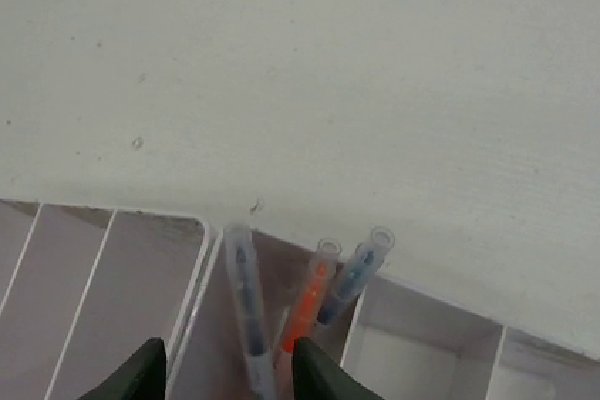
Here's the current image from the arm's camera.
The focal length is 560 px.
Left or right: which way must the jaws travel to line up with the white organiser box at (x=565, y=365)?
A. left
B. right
B
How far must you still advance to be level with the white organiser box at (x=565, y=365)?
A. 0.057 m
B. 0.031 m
B
